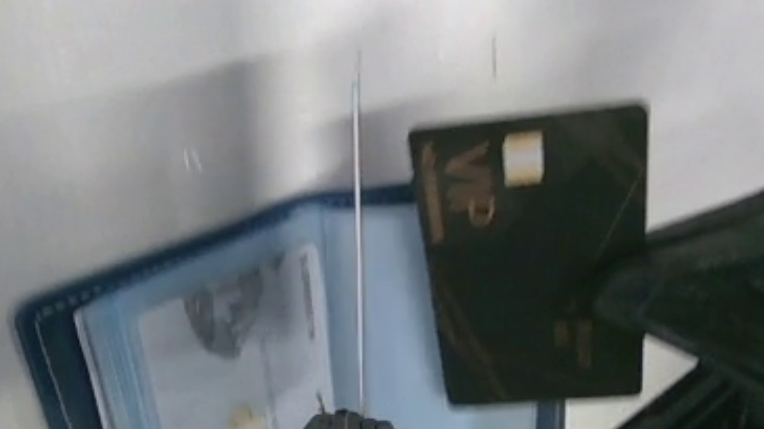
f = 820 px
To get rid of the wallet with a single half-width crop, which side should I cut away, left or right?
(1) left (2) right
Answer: (1)
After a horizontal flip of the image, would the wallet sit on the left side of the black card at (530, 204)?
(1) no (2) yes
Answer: (1)
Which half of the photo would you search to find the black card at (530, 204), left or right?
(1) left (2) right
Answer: (2)
